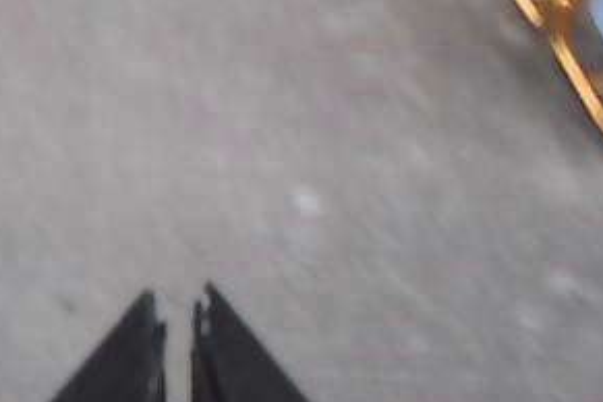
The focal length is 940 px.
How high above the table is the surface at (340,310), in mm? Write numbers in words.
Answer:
Zero millimetres
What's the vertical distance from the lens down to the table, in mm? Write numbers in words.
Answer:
Two hundred two millimetres
